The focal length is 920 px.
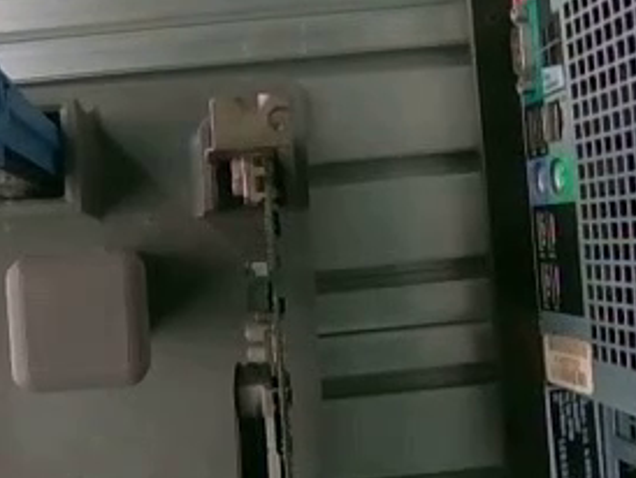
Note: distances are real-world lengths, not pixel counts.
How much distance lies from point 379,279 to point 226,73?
9.5 centimetres

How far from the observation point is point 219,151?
0.218m

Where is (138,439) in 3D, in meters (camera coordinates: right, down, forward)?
(-0.066, 0.073, 0.326)

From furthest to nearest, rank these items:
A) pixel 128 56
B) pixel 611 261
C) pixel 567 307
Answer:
pixel 128 56
pixel 567 307
pixel 611 261

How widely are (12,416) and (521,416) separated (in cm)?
18.4

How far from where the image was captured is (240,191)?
0.263m

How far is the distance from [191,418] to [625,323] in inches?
5.95

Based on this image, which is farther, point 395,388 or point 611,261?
point 395,388

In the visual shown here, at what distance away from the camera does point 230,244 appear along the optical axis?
333mm

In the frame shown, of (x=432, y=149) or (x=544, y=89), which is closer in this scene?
(x=544, y=89)

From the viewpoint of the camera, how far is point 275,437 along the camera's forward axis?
25.8 centimetres

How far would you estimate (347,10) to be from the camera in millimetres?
345

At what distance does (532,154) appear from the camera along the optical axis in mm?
329

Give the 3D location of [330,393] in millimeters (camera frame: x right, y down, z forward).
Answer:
(4, 58, 342)

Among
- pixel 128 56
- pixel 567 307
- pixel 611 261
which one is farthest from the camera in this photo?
pixel 128 56

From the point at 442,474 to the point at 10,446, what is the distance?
0.160 metres

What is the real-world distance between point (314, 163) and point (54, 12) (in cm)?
11.1

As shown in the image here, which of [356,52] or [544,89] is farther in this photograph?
[356,52]

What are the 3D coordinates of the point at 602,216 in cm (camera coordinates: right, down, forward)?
(8.3, -0.6, 28.2)

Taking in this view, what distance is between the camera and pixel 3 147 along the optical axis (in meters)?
0.211

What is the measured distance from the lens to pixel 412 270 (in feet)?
1.135

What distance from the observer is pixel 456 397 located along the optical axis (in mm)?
347

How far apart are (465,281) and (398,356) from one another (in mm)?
37
